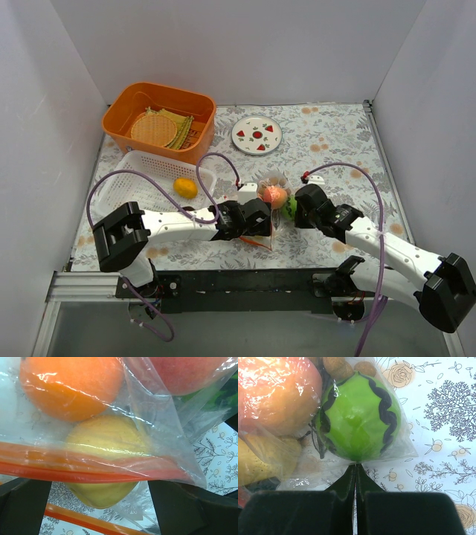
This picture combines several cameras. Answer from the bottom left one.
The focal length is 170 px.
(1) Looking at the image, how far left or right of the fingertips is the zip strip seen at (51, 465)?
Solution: 29 millimeters left
